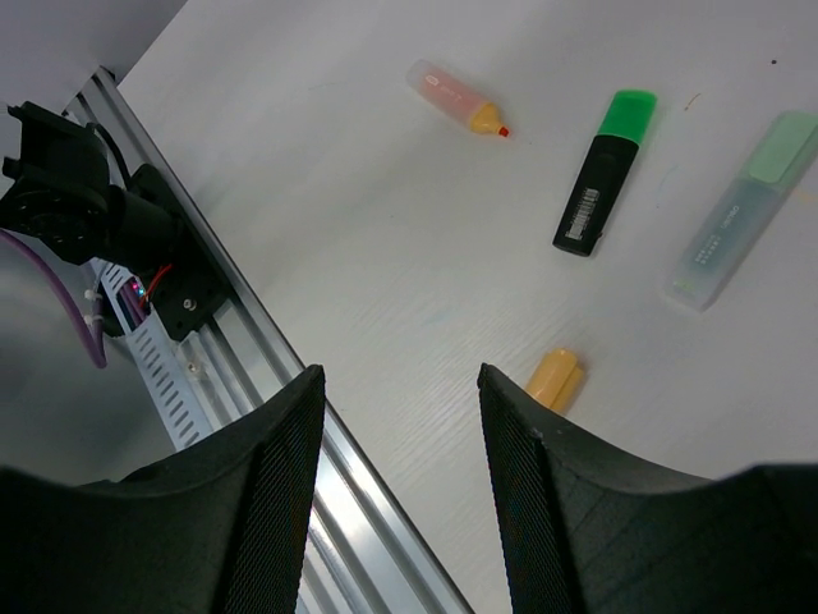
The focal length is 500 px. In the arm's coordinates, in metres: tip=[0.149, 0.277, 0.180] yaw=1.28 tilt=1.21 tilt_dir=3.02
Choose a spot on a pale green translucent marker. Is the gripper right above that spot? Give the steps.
Pale green translucent marker: at (782, 156)
Spot straight below the gripper: (521, 422)
Offset right in the image ≈ 0.151 m
Offset up in the image ≈ 0.127 m
Image right, in the arm's axes = (cos(yaw), sin(yaw)) = (cos(1.28), sin(1.28)) = (0.287, 0.958)
Image up, in the arm's axes = (-sin(yaw), cos(yaw)) = (-0.958, 0.287)
Move = offset right × image right + offset up × image up = 0.151 × (0.287, 0.958) + 0.127 × (-0.958, 0.287) = (-0.078, 0.181) m
Goal = tip + move = (0.149, 0.277) + (-0.078, 0.181) = (0.071, 0.458) m
Distance to move = √((-0.078)² + 0.181²) = 0.197 m
Lined up (within 0.02 m)? 0.197 ≥ 0.02, so no
